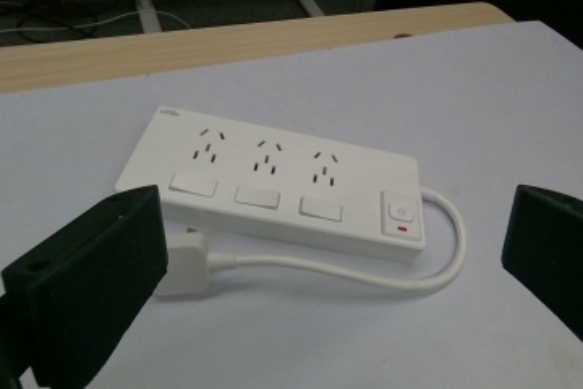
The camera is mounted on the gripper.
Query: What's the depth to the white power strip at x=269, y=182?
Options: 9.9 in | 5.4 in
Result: 9.9 in
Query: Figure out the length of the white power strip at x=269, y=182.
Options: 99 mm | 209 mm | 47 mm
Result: 209 mm
